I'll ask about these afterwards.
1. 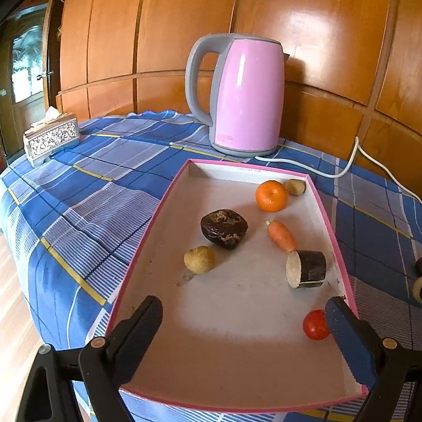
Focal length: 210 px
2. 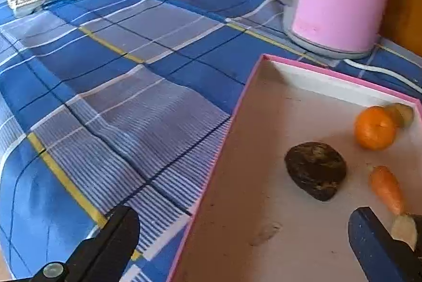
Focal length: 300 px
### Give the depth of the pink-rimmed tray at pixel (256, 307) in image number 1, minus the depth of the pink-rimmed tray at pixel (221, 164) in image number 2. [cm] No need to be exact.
-3 centimeters

